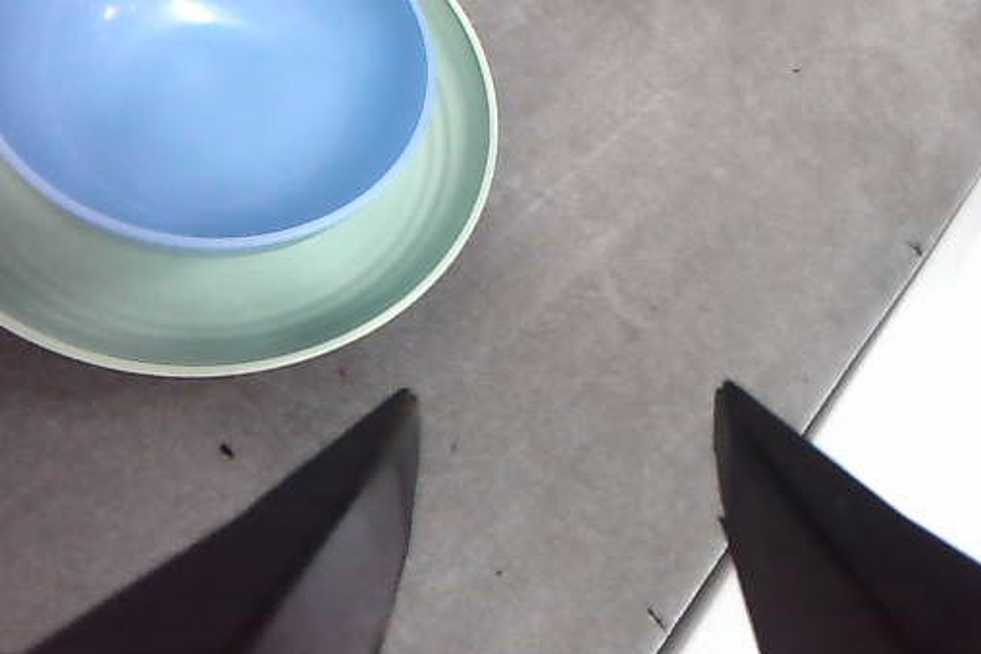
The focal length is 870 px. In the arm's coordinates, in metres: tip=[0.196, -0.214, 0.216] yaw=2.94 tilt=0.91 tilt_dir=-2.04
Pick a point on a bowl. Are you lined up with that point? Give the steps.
Bowl: pixel (189, 47)
Where the gripper would land if it went straight down: (383, 573)
Offset right in the picture: about -0.086 m
Offset up in the picture: about 0.158 m
Picture right, in the arm's axes = (cos(yaw), sin(yaw)) = (cos(2.94), sin(2.94)) = (-0.980, 0.200)
Picture up, in the arm's axes = (-sin(yaw), cos(yaw)) = (-0.200, -0.980)
Move = offset right * picture right + offset up * picture up = -0.086 * (-0.980, 0.200) + 0.158 * (-0.200, -0.980) = (0.053, -0.172) m
Goal = tip + move = (0.196, -0.214) + (0.053, -0.172) = (0.249, -0.386) m
Distance to move = sqrt(0.053^2 + (-0.172)^2) = 0.180 m
Lined up (within 0.02 m)? 0.180 >= 0.02, so no
